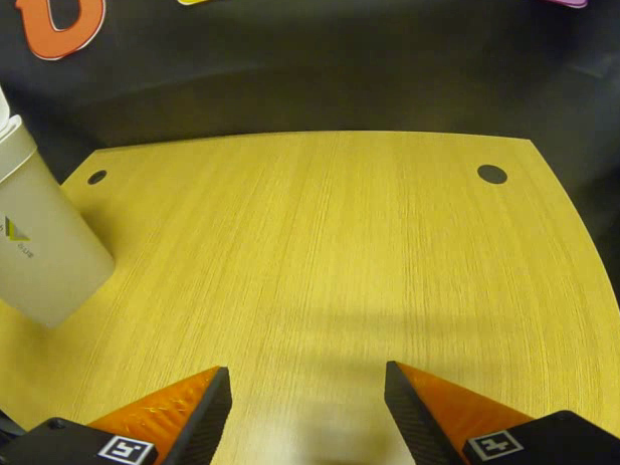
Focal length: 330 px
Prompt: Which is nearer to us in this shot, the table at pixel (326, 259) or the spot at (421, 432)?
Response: The spot at (421, 432).

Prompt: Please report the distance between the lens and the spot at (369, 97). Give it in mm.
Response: Approximately 531 millimetres.

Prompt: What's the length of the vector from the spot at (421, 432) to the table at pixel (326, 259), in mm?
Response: Approximately 316 millimetres.

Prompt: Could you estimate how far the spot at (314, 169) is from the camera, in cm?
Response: Approximately 54.1 centimetres.

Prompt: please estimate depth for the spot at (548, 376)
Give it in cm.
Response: Approximately 24.8 centimetres.

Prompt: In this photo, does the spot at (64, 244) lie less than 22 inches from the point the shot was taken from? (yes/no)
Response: Yes.

